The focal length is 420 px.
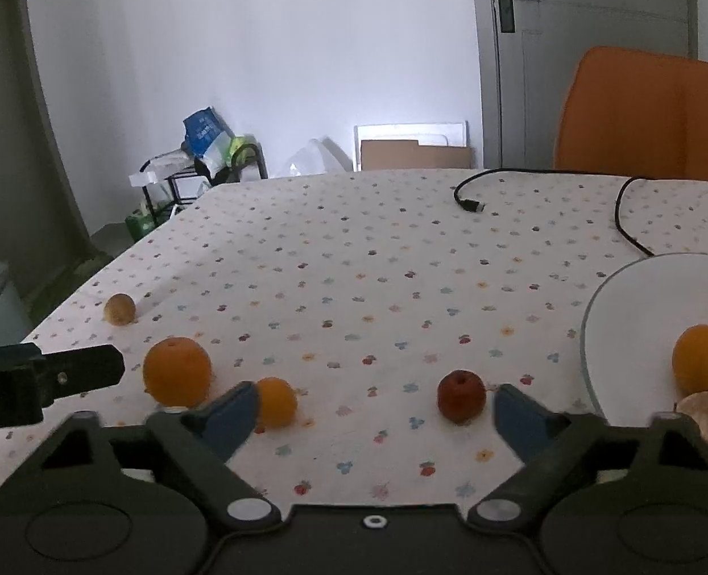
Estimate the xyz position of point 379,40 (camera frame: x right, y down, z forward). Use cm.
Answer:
(8.6, -95.6, 144.7)

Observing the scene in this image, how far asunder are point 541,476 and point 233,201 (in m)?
0.502

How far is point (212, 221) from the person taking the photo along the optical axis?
46.4cm

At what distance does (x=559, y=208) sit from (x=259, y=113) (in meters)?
1.692

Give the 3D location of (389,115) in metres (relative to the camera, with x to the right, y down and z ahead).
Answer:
(0.136, -0.694, 1.609)

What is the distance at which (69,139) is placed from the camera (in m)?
2.164

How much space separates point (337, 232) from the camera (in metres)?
0.385

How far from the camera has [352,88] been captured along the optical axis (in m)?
1.591

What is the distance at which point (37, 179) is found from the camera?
1984mm

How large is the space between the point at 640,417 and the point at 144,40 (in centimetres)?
234.3

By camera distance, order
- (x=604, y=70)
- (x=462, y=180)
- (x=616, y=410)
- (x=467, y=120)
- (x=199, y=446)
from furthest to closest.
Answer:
(x=467, y=120) → (x=604, y=70) → (x=462, y=180) → (x=616, y=410) → (x=199, y=446)

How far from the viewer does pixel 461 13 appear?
129.5cm

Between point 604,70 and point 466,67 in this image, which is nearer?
point 604,70

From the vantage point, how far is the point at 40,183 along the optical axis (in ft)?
6.581

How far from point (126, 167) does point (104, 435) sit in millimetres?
2563

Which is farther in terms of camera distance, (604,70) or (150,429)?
(604,70)

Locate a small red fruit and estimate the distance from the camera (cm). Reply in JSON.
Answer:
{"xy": [461, 396], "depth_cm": 18.7}

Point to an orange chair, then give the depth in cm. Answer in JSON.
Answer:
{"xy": [675, 121], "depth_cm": 49.8}

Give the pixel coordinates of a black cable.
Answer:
(618, 208)

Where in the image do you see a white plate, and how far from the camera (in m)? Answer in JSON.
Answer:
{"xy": [641, 296], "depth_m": 0.201}

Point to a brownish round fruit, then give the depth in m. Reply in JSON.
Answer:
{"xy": [119, 307], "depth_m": 0.301}

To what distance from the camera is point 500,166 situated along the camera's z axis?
5.124 ft
